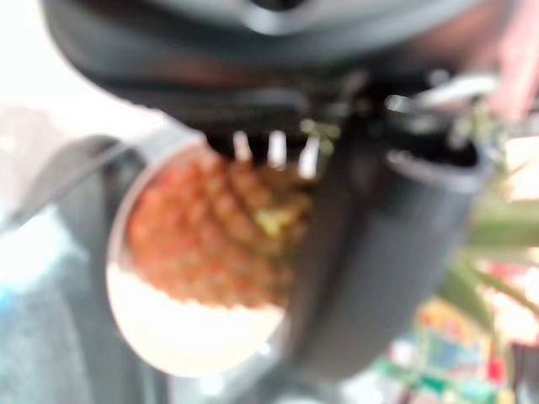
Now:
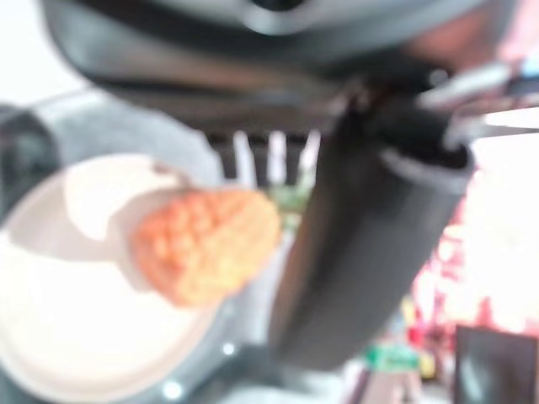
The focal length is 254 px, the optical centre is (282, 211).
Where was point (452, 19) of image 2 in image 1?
on the gripper
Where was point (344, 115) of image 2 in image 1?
on the gripper
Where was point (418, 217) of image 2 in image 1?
on the gripper
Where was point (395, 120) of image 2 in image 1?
on the gripper
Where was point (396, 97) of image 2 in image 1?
on the gripper
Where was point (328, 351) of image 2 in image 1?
on the gripper
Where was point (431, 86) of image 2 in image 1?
on the gripper
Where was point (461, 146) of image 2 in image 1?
on the gripper
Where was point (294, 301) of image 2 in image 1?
on the gripper
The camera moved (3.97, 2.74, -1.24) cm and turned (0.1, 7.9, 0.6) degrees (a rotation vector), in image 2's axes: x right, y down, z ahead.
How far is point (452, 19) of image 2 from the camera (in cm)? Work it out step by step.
Match in image 1: it moves with the camera, so can't triangulate
Estimated depth ~ 3.8 cm
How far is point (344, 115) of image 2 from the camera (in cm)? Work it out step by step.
Match in image 1: it moves with the camera, so can't triangulate
Estimated depth ~ 5.7 cm
